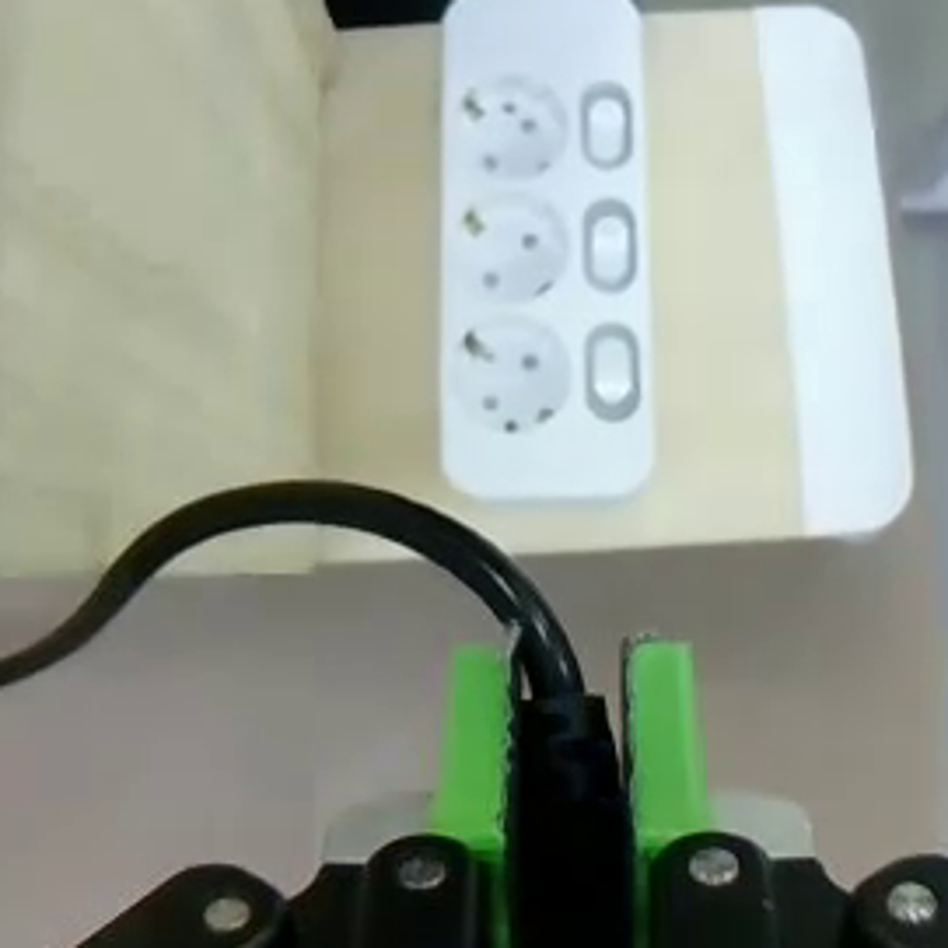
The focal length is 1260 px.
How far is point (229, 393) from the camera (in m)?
0.308
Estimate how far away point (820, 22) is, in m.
0.461
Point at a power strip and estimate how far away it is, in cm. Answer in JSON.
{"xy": [543, 134], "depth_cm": 41.3}
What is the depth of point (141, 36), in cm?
23.7
